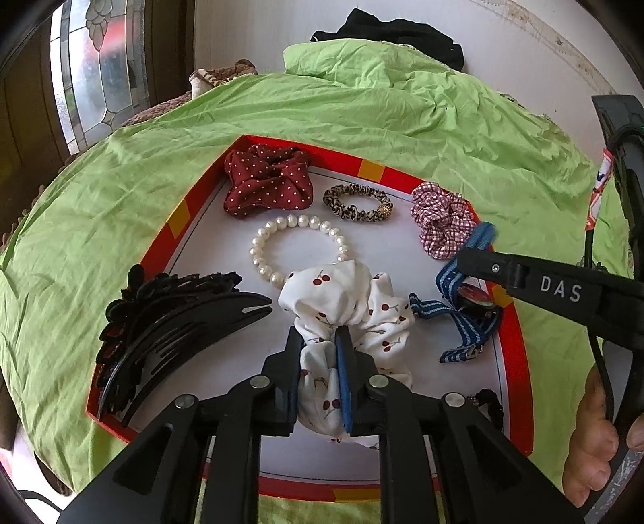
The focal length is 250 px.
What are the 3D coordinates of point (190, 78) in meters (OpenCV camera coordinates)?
(-0.297, -0.436, 0.379)

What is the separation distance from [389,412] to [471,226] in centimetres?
20.0

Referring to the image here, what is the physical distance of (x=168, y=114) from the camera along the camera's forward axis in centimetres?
29.7

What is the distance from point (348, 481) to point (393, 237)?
18.4 cm

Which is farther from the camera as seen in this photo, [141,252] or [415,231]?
[415,231]

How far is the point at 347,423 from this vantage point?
0.212ft

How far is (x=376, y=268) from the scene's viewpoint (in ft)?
0.592

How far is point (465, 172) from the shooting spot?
349mm

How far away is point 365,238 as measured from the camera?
19.7 cm

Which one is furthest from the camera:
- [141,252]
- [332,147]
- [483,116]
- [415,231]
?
[483,116]

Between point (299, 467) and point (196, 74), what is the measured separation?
2.213 feet

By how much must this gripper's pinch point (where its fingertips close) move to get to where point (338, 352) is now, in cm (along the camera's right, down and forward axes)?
(0.7, -0.1, -3.5)

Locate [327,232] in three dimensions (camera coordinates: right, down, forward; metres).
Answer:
(0.005, -0.028, 0.187)

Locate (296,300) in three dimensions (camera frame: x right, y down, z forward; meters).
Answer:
(-0.010, 0.013, 0.106)

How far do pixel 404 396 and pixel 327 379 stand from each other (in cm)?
3.3

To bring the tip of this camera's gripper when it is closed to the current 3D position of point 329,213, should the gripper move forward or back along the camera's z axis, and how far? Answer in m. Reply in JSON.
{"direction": "forward", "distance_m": 0.074}

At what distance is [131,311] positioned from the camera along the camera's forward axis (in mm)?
91

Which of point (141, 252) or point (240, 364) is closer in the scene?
point (240, 364)

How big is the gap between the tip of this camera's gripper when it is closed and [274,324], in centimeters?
2.8

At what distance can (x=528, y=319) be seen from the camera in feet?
0.615

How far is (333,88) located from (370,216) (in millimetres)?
331

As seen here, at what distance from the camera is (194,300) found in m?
0.107

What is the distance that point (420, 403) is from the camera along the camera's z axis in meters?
0.067

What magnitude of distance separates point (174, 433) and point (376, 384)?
2.53 inches

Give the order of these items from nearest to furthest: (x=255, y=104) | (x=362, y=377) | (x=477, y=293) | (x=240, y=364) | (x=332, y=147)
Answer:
(x=362, y=377) < (x=240, y=364) < (x=477, y=293) < (x=332, y=147) < (x=255, y=104)

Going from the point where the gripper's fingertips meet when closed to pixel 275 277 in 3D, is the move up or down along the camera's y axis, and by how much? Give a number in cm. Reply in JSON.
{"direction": "up", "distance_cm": 3.0}

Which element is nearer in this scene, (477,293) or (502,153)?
(477,293)
